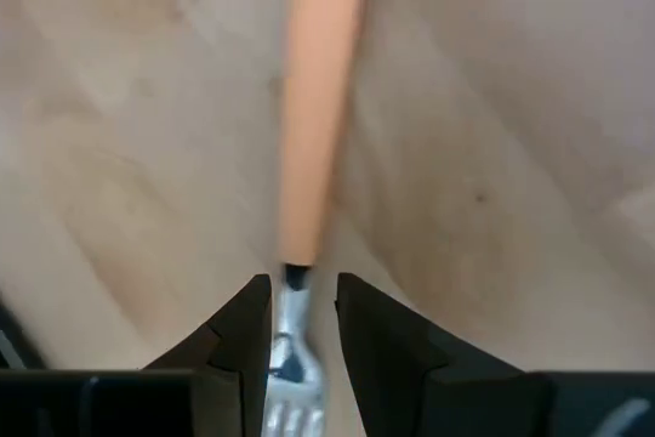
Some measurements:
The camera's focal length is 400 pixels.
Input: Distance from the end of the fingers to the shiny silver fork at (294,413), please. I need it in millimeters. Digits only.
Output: 42
